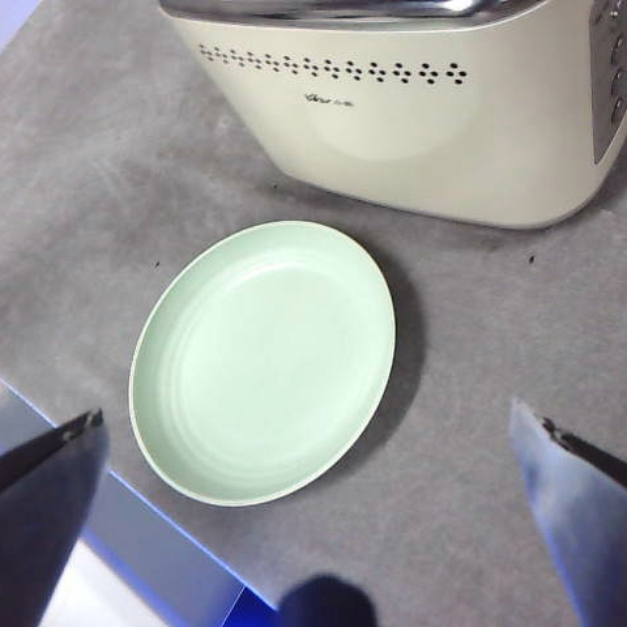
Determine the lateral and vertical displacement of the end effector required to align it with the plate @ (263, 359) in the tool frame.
36 mm left; 105 mm down
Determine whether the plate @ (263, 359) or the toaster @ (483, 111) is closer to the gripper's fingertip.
the toaster
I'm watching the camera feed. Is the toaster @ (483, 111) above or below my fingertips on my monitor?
above
